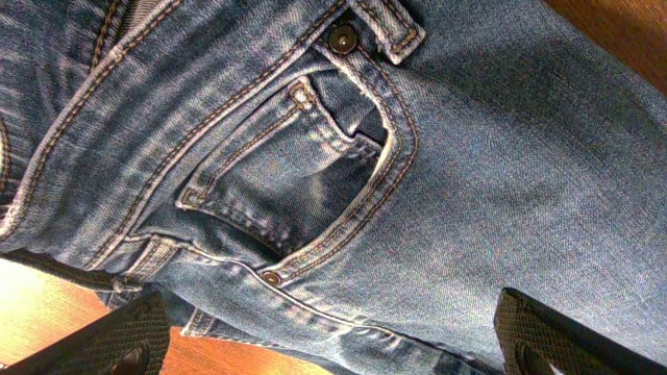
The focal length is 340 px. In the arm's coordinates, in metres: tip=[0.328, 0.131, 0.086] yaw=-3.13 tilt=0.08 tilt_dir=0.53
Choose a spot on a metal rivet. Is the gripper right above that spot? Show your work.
Metal rivet: pixel (344, 34)
Going straight down, the gripper lands at: (346, 166)
Offset right in the picture ≈ -0.003 m
Offset up in the picture ≈ 0.064 m
Picture right, in the arm's axes = (cos(yaw), sin(yaw)) = (cos(-3.13), sin(-3.13)) = (-1.000, -0.012)
Picture up, in the arm's axes = (-sin(yaw), cos(yaw)) = (0.012, -1.000)
Move = offset right × picture right + offset up × picture up = -0.003 × (-1.000, -0.012) + 0.064 × (0.012, -1.000) = (0.004, -0.064) m
Goal = tip + move = (0.328, 0.131) + (0.004, -0.064) = (0.332, 0.067) m
Length of the move = √(0.004² + (-0.064)²) = 0.064 m
Lined up (within 0.02 m)? 0.064 ≥ 0.02, so no
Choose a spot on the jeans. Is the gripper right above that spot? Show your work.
Jeans: pixel (293, 181)
Going straight down, the gripper lands at: (346, 166)
Offset right in the picture ≈ -0.029 m
Offset up in the picture ≈ -0.010 m
Picture right, in the arm's axes = (cos(yaw), sin(yaw)) = (cos(-3.13), sin(-3.13)) = (-1.000, -0.012)
Picture up, in the arm's axes = (-sin(yaw), cos(yaw)) = (0.012, -1.000)
Move = offset right × picture right + offset up × picture up = -0.029 × (-1.000, -0.012) + (-0.010) × (0.012, -1.000) = (0.029, 0.010) m
Goal = tip + move = (0.328, 0.131) + (0.029, 0.010) = (0.357, 0.141) m
Length of the move = √(0.029² + 0.010²) = 0.031 m
Lined up (within 0.02 m)? 0.031 ≥ 0.02, so no
